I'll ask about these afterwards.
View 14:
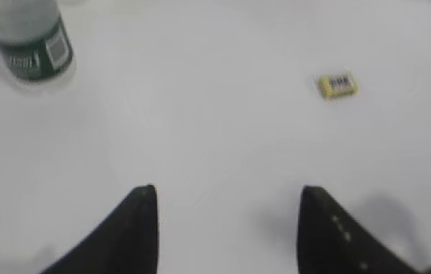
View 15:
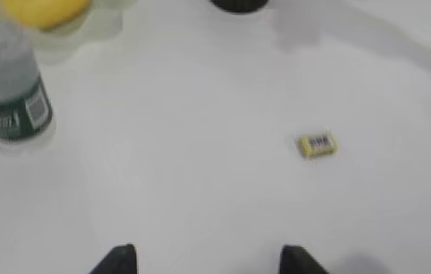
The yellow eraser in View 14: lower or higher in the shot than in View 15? higher
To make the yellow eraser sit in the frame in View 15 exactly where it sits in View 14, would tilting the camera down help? yes
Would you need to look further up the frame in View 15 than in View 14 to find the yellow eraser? no
